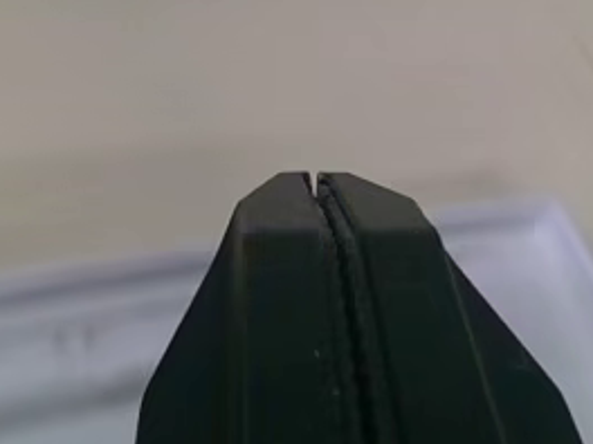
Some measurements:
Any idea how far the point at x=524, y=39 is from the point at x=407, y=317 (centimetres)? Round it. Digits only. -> 21
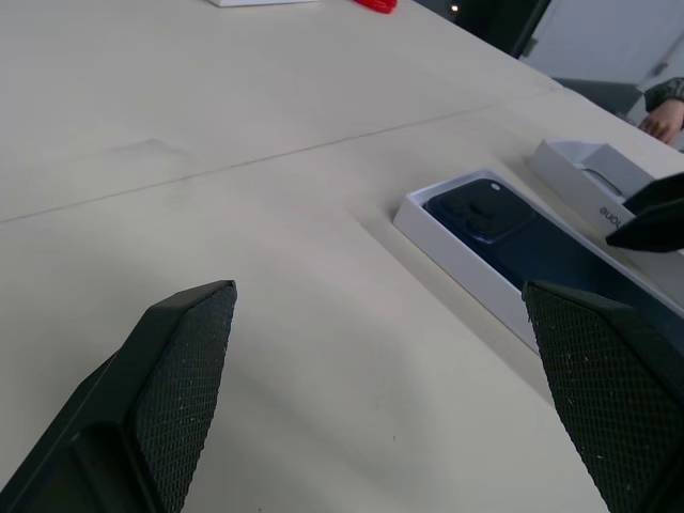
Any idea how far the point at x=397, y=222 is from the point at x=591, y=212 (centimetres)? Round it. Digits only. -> 20
